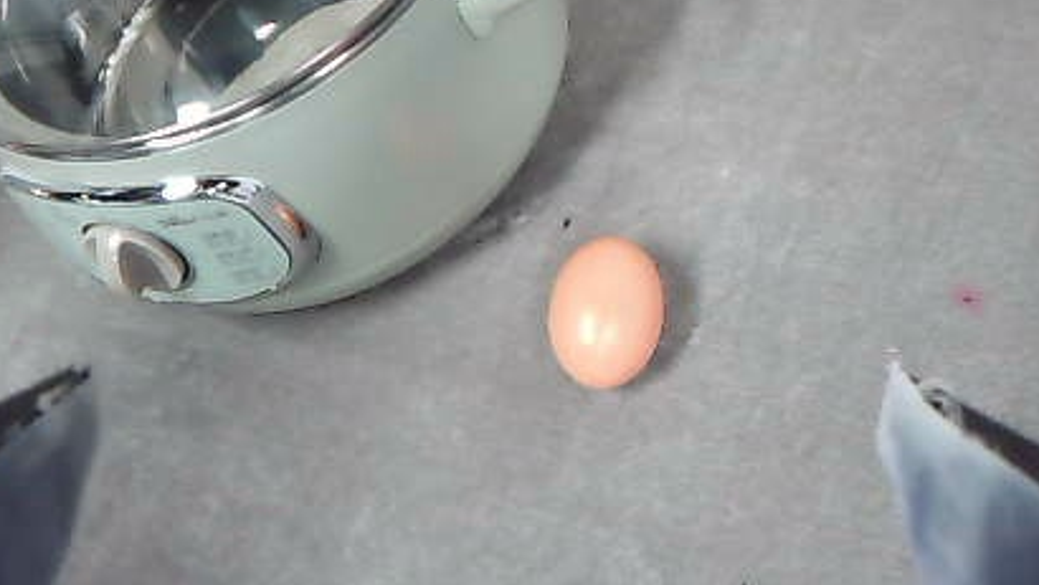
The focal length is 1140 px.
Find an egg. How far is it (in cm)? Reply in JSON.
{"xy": [606, 310], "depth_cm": 41.1}
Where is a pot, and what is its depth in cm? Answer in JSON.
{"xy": [239, 6], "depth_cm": 54.2}
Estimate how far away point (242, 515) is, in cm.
44.8
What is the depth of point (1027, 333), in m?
0.400
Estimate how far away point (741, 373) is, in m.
0.422
